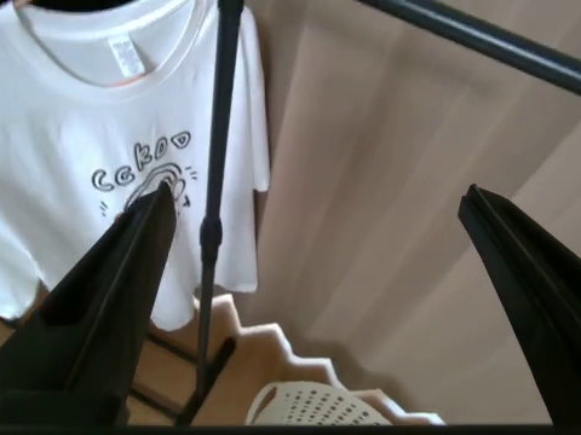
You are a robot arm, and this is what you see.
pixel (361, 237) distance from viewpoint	821 millimetres
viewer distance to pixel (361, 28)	521 millimetres
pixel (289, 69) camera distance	609 millimetres
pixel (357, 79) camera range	575 millimetres
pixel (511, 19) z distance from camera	441 millimetres
